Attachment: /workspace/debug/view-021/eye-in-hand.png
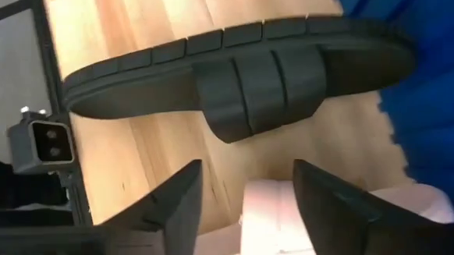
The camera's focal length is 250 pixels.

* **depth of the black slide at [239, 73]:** 157 millimeters
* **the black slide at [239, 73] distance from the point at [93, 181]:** 208 millimeters
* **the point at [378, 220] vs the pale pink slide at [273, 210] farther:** The pale pink slide at [273, 210]
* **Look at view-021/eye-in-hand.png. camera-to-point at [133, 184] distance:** 265 millimeters
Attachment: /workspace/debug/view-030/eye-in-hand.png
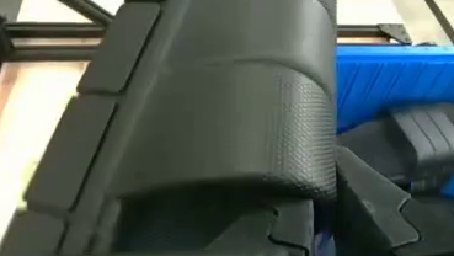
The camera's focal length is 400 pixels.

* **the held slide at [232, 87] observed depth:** 91 millimeters
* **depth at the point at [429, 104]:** 548 millimeters
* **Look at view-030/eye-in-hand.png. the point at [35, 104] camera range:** 665 millimeters
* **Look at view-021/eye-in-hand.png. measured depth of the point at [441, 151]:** 178 millimeters
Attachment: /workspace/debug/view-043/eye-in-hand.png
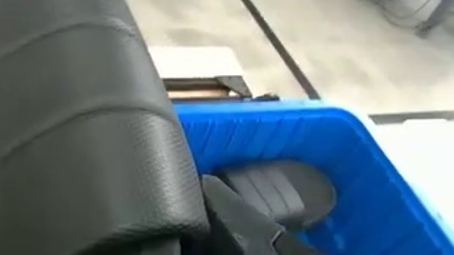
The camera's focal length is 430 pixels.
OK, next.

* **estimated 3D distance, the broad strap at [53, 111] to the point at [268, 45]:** 2753 millimeters
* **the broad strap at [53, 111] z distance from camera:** 84 millimeters
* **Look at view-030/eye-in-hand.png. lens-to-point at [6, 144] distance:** 622 millimeters
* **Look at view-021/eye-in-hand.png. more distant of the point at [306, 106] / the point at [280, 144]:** The point at [280, 144]
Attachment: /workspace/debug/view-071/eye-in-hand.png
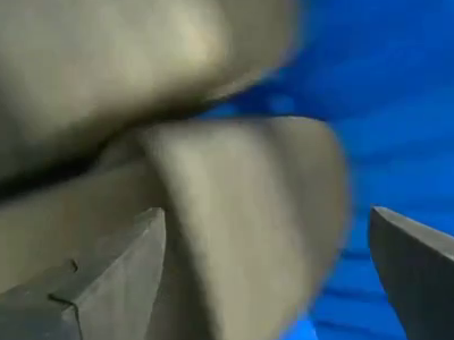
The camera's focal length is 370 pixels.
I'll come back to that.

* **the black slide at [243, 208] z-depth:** 149 millimeters
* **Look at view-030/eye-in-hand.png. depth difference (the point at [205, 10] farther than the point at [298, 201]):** 31 millimeters
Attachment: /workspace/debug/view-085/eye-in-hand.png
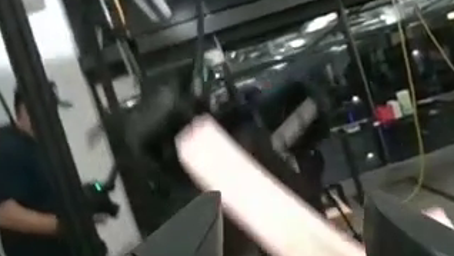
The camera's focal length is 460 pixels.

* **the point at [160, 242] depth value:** 76 millimeters
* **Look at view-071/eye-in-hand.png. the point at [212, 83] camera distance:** 163 millimeters
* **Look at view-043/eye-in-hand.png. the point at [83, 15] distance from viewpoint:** 99 millimeters
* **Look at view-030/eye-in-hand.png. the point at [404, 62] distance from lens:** 496 millimeters
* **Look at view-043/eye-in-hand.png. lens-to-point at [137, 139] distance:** 84 millimeters
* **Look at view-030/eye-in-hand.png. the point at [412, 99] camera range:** 548 millimeters
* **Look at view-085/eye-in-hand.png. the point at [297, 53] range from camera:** 5301 millimeters
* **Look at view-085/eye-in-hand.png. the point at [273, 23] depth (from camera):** 5309 millimeters
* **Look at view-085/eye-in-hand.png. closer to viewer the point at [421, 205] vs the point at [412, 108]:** The point at [421, 205]
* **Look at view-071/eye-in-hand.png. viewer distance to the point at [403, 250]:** 88 millimeters
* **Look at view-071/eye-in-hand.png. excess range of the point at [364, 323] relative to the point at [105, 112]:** 129 millimeters
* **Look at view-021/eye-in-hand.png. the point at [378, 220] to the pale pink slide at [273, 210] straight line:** 102 millimeters
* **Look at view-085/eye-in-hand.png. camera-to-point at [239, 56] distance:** 5381 millimeters
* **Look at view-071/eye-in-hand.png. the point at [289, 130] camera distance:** 188 millimeters
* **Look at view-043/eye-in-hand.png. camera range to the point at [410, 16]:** 3621 millimeters
